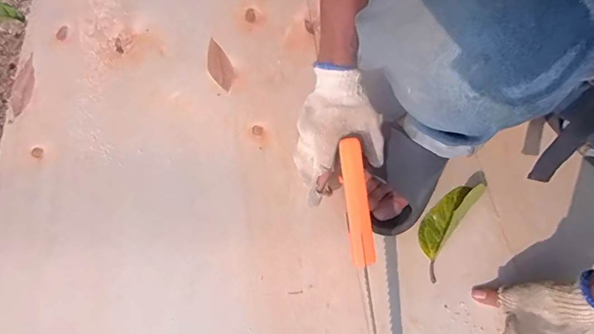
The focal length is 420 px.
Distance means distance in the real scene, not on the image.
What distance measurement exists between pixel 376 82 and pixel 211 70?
0.898 feet

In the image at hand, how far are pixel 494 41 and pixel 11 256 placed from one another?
2.013 ft

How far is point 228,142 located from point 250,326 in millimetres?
269

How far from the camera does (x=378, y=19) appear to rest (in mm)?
250

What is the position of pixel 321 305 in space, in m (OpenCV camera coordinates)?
(0.031, 0.175, 0.538)

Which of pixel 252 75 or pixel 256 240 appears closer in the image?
pixel 256 240

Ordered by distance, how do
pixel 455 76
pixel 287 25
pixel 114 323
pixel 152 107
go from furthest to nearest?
pixel 287 25, pixel 152 107, pixel 114 323, pixel 455 76

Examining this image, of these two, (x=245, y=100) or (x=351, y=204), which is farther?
(x=245, y=100)

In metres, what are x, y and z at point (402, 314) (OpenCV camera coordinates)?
(0.134, 0.187, 0.537)

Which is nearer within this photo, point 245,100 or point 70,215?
point 70,215

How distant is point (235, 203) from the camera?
0.61 m

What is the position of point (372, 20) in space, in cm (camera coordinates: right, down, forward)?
(4.5, -8.8, 25.4)

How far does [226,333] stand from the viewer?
52.5cm

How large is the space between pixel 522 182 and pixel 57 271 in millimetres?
644

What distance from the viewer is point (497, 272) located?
551 millimetres

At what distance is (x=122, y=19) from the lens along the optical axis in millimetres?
757

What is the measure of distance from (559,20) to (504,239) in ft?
1.44

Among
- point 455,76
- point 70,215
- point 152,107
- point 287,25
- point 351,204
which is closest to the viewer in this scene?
point 455,76

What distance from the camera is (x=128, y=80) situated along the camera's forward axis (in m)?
0.69

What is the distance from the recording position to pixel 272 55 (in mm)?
720

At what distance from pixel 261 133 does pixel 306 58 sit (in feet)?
0.53

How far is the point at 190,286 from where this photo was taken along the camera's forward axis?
0.56 meters

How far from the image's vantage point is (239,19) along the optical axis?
75.1 centimetres
